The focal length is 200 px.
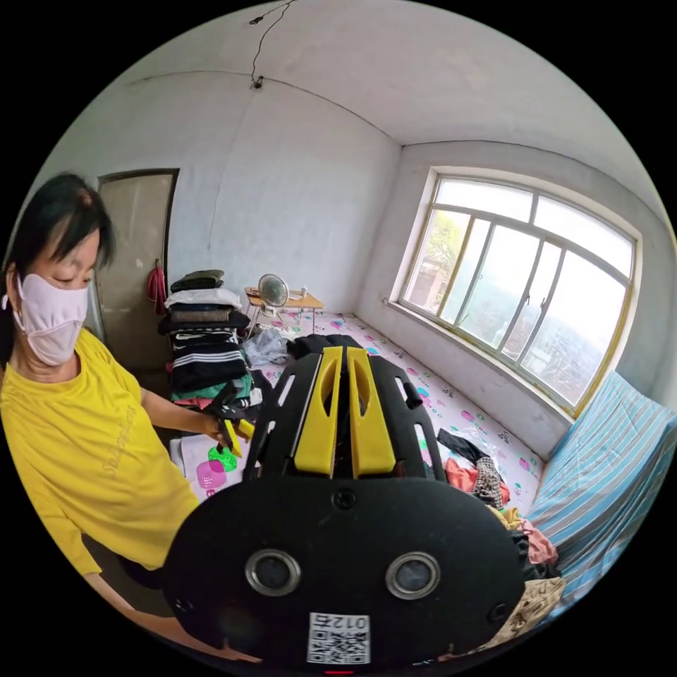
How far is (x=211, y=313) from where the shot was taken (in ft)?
3.475

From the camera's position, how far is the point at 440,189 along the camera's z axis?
1939mm

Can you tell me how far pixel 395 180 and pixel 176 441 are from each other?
3.704 metres

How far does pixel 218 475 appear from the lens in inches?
29.47

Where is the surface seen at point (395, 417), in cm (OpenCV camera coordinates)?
(2.2, 2.8, 7.3)

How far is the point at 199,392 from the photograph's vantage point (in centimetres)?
82.3

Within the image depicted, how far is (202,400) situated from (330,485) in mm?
1058

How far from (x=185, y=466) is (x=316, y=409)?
3.844 feet

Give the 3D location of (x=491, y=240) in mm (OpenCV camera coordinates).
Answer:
(1648, -1129, 1603)

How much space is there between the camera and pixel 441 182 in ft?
6.211

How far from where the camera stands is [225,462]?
0.824 metres

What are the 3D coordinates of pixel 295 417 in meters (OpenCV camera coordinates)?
(-0.017, 0.028, 0.073)

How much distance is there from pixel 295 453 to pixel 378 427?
32mm

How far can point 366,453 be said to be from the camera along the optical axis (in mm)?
62

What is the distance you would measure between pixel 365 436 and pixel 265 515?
0.043 metres

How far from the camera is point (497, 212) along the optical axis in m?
1.468

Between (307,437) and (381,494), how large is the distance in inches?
1.30

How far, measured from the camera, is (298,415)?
2.90 inches
